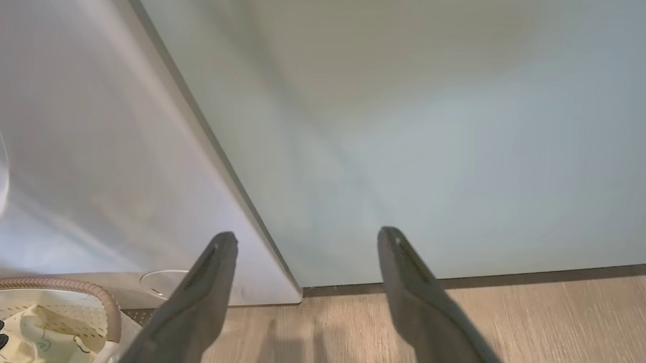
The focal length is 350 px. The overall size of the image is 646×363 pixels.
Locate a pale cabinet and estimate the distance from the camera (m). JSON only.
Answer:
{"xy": [457, 84], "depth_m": 0.166}

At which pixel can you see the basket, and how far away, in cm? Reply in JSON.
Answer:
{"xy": [34, 284], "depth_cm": 35.0}

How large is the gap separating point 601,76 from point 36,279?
0.505 metres

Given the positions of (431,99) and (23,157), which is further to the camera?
(23,157)

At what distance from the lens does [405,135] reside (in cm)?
19.1

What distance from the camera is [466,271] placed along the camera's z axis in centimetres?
33.0

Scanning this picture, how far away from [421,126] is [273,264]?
0.202 meters

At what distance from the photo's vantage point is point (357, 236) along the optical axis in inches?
10.86

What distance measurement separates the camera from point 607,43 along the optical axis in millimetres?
150

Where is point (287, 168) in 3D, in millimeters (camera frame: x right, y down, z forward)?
(-22, -8, 213)

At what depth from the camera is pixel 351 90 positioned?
16.8 centimetres

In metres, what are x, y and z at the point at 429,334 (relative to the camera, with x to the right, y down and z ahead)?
(0.023, 0.033, 0.073)

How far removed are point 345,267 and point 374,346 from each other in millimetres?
138

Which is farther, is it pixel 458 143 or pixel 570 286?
pixel 570 286

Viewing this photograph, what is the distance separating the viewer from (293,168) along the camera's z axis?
21.3cm

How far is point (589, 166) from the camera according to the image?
212mm

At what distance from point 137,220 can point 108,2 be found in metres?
0.173

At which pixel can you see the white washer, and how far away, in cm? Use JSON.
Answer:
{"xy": [71, 119], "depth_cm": 18.0}

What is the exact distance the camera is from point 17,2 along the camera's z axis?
0.435 ft
